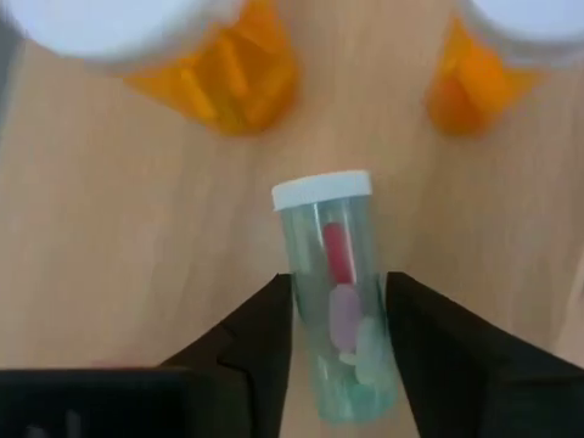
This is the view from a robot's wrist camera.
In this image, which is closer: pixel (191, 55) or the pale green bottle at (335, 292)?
Pixel (191, 55)
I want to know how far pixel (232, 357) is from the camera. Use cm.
6.2 centimeters
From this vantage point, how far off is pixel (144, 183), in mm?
133 millimeters
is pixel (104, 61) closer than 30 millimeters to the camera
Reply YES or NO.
NO
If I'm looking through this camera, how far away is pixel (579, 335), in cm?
10.4 centimeters
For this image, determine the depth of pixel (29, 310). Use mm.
139 millimeters
